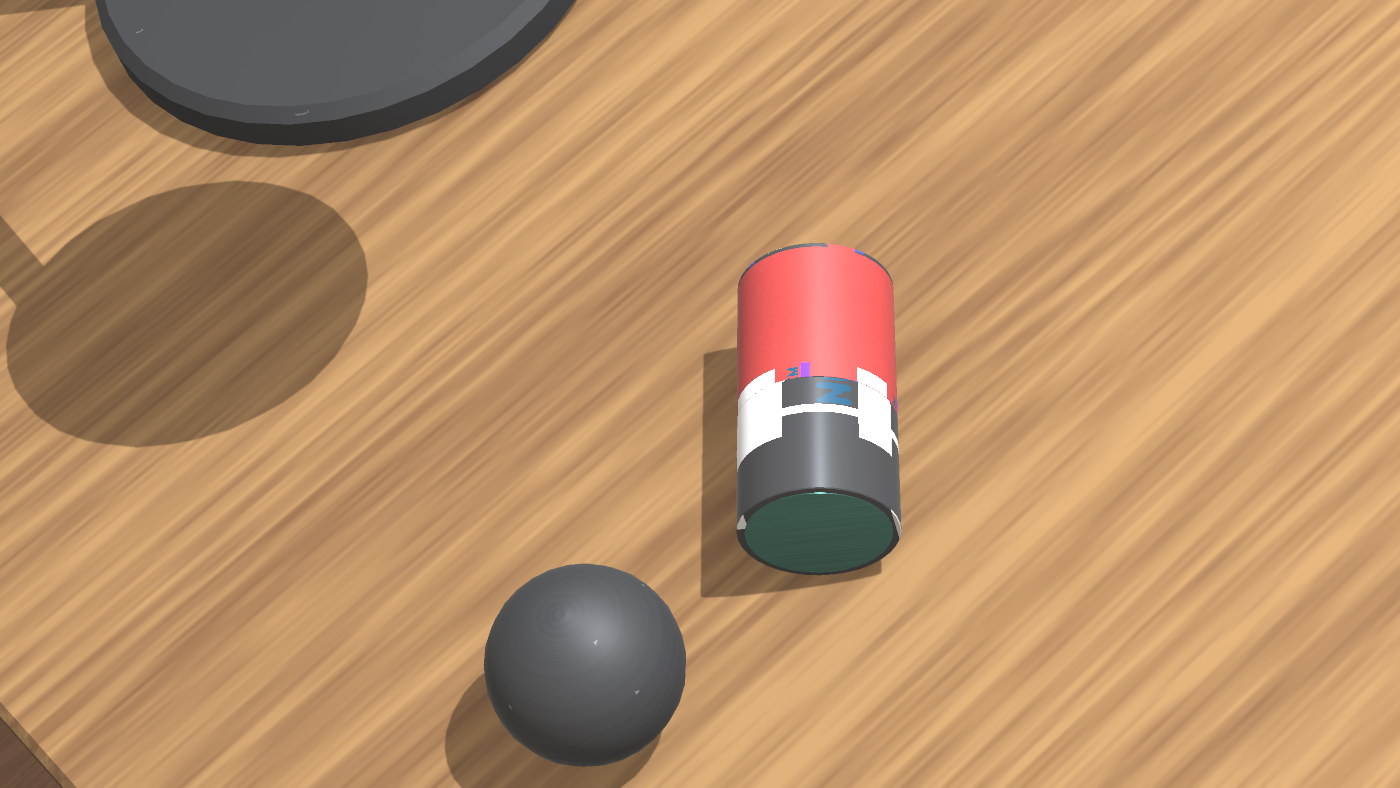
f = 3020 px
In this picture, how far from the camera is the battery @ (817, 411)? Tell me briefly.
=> Looks like 60.0 cm.
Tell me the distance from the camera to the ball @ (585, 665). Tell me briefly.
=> Maybe 57.3 cm.
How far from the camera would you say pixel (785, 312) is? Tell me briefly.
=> I'd say 61.6 cm.
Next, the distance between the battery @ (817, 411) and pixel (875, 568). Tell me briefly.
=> My estimate is 3.8 cm.
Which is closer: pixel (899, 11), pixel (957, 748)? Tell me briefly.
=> Closer: pixel (957, 748)
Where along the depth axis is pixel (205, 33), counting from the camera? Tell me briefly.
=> 72.4 cm.
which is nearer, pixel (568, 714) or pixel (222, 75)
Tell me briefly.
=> Pixel (568, 714), I think.
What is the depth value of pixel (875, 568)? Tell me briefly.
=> I'd estimate 61.5 cm.
